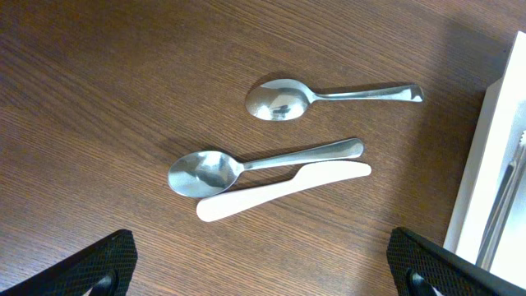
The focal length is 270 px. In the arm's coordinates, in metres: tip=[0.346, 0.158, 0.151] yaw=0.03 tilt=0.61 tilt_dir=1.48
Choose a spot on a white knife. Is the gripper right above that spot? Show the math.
White knife: at (223, 205)
Where the gripper would land: (249, 209)
Offset right in the image ≈ -0.024 m
Offset up in the image ≈ 0.005 m
Image right, in the arm's axes = (cos(yaw), sin(yaw)) = (cos(0.03), sin(0.03)) = (1.000, 0.030)
Image up, in the arm's axes = (-sin(yaw), cos(yaw)) = (-0.030, 1.000)
Move = offset right × image right + offset up × image up = -0.024 × (1.000, 0.030) + 0.005 × (-0.030, 1.000) = (-0.024, 0.004) m
New position = tip + move = (0.346, 0.158) + (-0.024, 0.004) = (0.322, 0.162) m
Distance to move = √((-0.024)² + 0.004²) = 0.024 m
Lined up (within 0.02 m)? 0.024 ≥ 0.02, so no
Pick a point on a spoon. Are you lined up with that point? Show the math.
Spoon: at (278, 102)
Where the gripper would land: (249, 209)
Offset right in the image ≈ 0.027 m
Offset up in the image ≈ 0.105 m
Image right, in the arm's axes = (cos(yaw), sin(yaw)) = (cos(0.03), sin(0.03)) = (1.000, 0.030)
Image up, in the arm's axes = (-sin(yaw), cos(yaw)) = (-0.030, 1.000)
Move = offset right × image right + offset up × image up = 0.027 × (1.000, 0.030) + 0.105 × (-0.030, 1.000) = (0.024, 0.106) m
New position = tip + move = (0.346, 0.158) + (0.024, 0.106) = (0.370, 0.264) m
Distance to move = √(0.024² + 0.106²) = 0.109 m
Lined up (within 0.02 m)? 0.109 ≥ 0.02, so no
